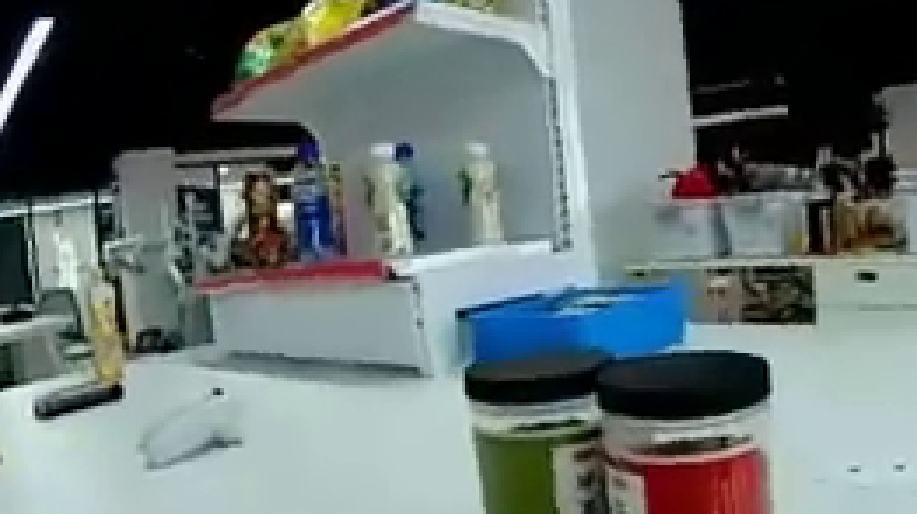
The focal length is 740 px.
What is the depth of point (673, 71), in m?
3.510
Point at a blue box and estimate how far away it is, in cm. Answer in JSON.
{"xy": [589, 319], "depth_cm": 91.1}
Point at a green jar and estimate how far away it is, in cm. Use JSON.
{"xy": [533, 407], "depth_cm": 37.2}
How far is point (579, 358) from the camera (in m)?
0.411
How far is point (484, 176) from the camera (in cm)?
122.3
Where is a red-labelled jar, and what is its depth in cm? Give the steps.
Pixel: (691, 410)
Endpoints: (610, 482), (768, 482)
Size in pixels = 768 − 610 = 158 px
True size ≈ 7.4 cm
Distance = focal length × true size ÷ size in pixels = 740 × 7.4 ÷ 158 = 34.7 cm
